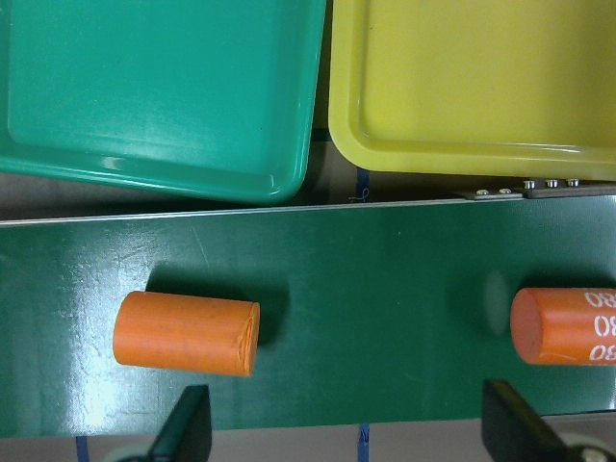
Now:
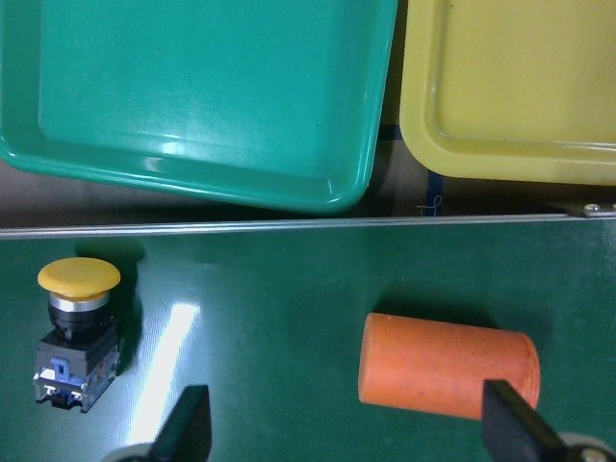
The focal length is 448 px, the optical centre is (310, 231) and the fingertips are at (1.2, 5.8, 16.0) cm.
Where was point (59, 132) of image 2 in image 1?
[27, 135]
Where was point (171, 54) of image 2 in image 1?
[131, 66]
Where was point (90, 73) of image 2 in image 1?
[56, 82]
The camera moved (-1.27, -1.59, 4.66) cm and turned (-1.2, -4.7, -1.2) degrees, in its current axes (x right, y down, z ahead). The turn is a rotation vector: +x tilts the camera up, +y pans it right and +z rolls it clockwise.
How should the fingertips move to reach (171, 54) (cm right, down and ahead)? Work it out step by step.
In image 1: (131, 66)
Lens distortion: small
Without the rotation = (131, 66) rotated by (1.2, 4.7, 1.2) degrees = (175, 57)
Shift in x = 175 − 171 = 4 px, too small to triangulate
Estimated depth ≈ 29.2 cm
Right of the camera = (x − centre x) × depth ÷ focal length = (171 − 310) × 29.2 ÷ 448 = -9.1 cm
Down from the camera = (y − centre y) × depth ÷ focal length = (54 − 231) × 29.2 ÷ 448 = -11.5 cm
From the fingertips = (right, down, depth) − fingertips = (-9.1, -11.5, 29.2) − (1.2, 5.8, 16.0) = (-10.3, -17.3, 13.2) cm
Between the fingers? no
